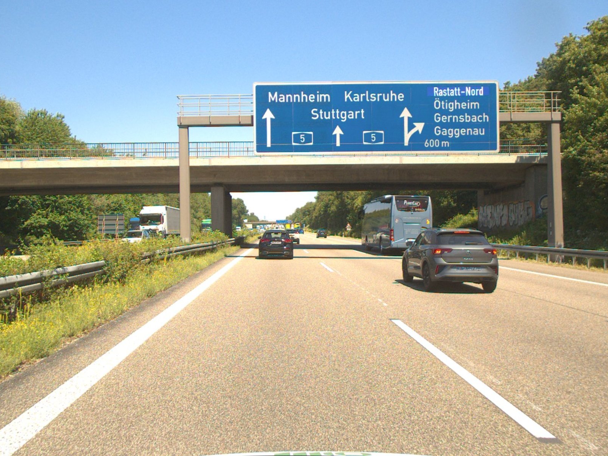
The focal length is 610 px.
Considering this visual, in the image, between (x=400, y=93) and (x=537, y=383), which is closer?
(x=537, y=383)

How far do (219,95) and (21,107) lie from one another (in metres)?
49.7

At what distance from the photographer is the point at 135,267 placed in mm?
16173

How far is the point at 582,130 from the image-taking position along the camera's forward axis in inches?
1398

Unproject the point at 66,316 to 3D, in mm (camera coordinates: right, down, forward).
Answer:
(-3439, 1228, 8829)

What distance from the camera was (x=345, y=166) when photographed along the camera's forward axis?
156 ft

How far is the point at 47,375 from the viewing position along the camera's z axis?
638cm

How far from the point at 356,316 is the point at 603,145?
2737cm

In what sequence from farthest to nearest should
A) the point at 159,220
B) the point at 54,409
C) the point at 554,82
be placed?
1. the point at 159,220
2. the point at 554,82
3. the point at 54,409

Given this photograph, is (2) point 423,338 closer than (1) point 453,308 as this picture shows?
Yes

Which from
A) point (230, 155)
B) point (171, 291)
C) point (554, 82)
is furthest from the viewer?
point (230, 155)

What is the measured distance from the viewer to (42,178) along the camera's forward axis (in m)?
47.6

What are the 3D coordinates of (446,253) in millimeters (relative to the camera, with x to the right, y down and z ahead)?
(3276, 553, 14226)

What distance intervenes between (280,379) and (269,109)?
26.0 m

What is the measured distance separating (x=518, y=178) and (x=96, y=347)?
4480 cm

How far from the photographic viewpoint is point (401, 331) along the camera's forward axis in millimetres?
9231

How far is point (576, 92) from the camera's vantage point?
36669 mm

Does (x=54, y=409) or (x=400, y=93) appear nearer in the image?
(x=54, y=409)

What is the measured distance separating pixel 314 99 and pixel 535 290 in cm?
1812

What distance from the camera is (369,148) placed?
31.3 metres

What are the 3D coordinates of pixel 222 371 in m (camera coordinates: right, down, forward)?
(-0.88, 1.47, 6.57)

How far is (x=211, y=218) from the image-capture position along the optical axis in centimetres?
4830

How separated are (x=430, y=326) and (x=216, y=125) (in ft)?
76.3
